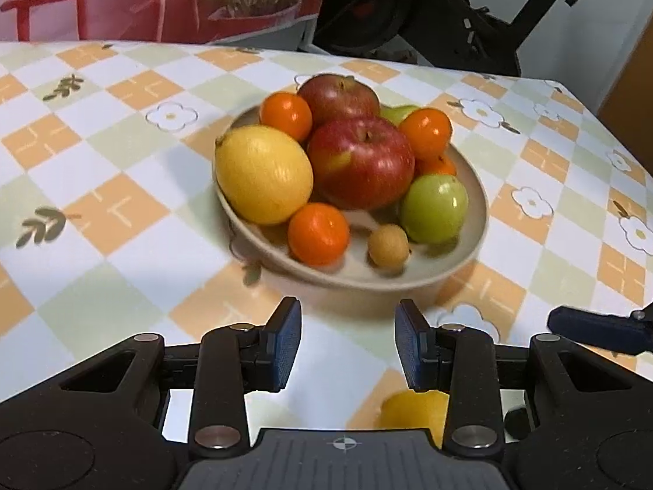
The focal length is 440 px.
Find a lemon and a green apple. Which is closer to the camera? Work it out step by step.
Lemon: pixel (262, 167), depth ≈ 24.0 cm
Green apple: pixel (434, 207), depth ≈ 27.3 cm
Depths: 24.0 < 27.3
Closer to the camera: lemon
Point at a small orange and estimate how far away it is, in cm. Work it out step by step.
Location: (317, 233)
Opposite edges: (287, 234), (350, 234)
Apparent size = 350 − 287 = 63 px
True size ≈ 3.6 cm
Depth = focal length × true size / apparent size = 440 × 3.6 / 63 = 25.1 cm
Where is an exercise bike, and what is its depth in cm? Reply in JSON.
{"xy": [372, 2], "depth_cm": 128.0}
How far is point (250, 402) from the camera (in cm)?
19.6
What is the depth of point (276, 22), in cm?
116.9
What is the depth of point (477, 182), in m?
0.323
